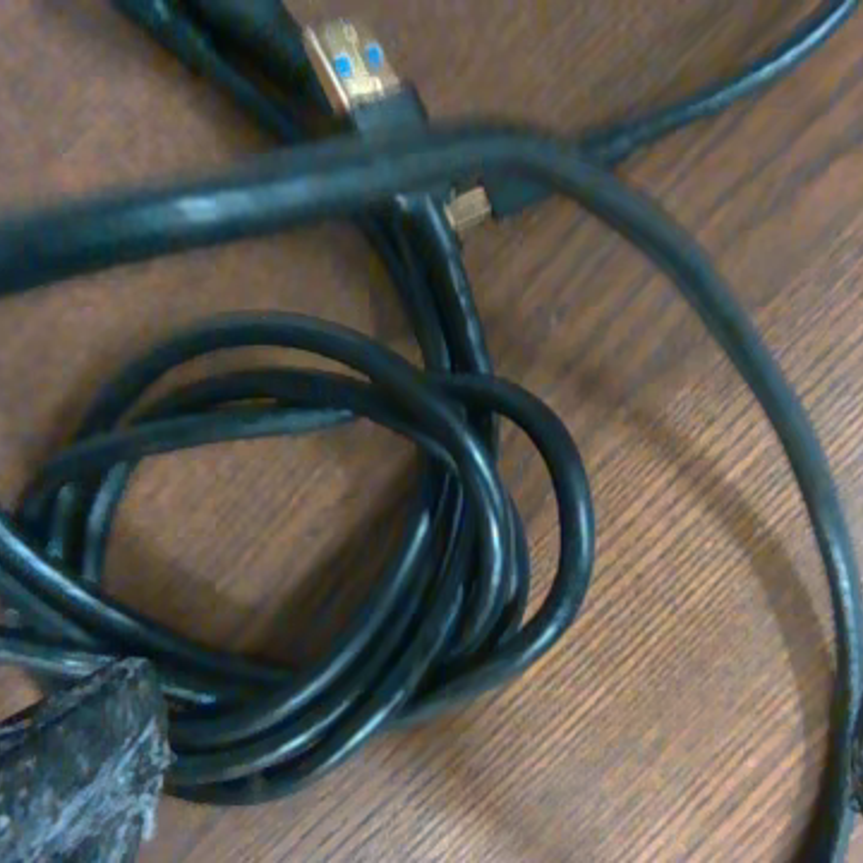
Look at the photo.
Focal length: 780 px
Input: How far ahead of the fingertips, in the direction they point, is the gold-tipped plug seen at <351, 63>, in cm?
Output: Close to 8.4cm.
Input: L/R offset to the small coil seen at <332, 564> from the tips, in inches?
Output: 1.4in to the left, more or less.
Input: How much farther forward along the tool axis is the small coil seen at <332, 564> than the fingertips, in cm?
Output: Looks like 5.4cm.
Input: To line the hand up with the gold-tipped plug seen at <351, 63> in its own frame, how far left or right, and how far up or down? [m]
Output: Shift 0.030m to the left and 0.071m up.
